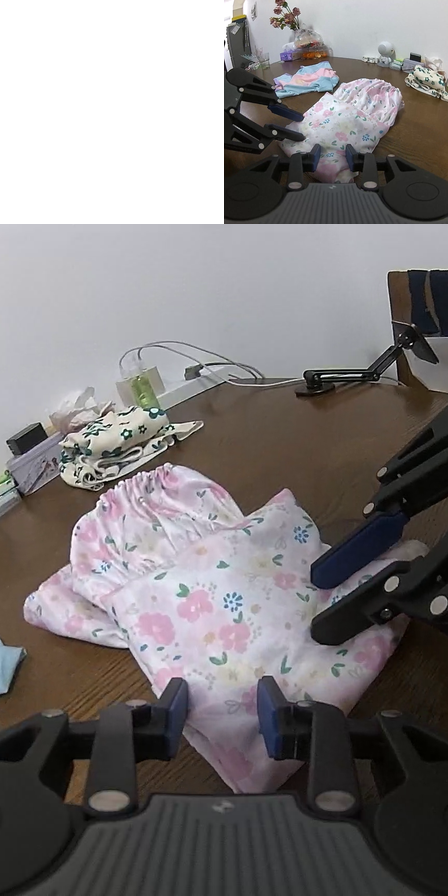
(1) Give the depth of the surface at column 313, row 23 relative to the camera. (Unit: inches)
Solution: about 32.8 inches
(2) In this picture, how far from the camera is the cream floral cloth near column 428, row 80? (Unit: inches)
Solution: about 12.4 inches
(3) which of the surface at column 338, row 61 and the surface at column 314, row 176 does the camera see from farther away
Solution: the surface at column 338, row 61
(4) Work out how much farther the surface at column 277, row 52 lies from the camera than the surface at column 327, row 194 does. (Unit: inches)
Solution: about 55.0 inches
